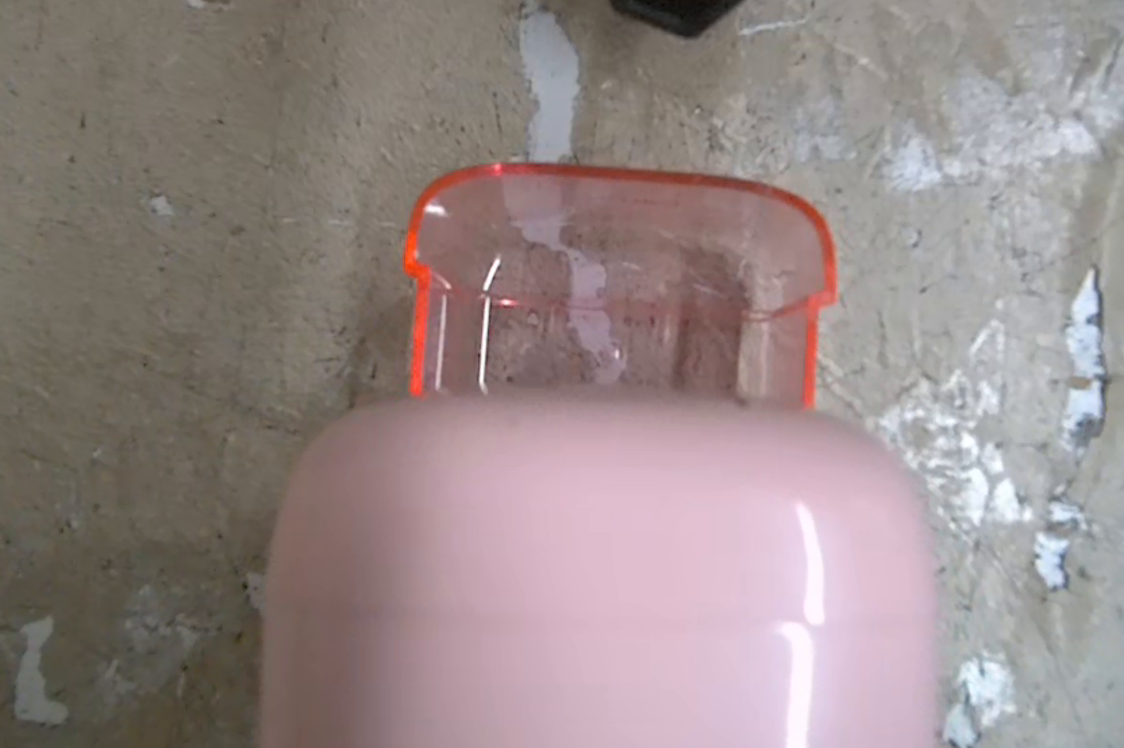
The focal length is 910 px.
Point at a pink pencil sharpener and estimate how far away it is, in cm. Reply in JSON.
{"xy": [592, 736], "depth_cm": 6.2}
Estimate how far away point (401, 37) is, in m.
0.16
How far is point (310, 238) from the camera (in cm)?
15.7
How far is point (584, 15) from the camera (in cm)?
16.0
